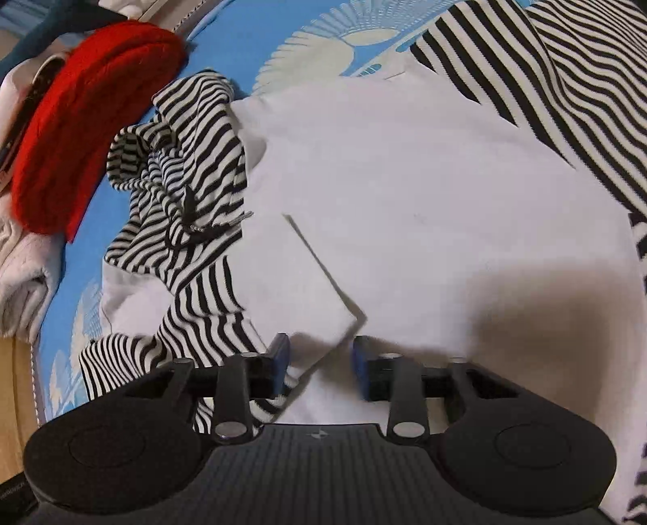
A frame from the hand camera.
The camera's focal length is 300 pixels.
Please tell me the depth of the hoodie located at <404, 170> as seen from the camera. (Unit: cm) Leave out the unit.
18.6

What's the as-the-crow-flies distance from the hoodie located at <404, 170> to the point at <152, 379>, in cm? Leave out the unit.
18.1

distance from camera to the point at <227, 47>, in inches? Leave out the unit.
15.8

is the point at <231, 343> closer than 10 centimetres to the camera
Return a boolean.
false

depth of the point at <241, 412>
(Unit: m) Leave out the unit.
0.064

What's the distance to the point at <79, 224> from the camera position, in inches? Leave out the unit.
23.4

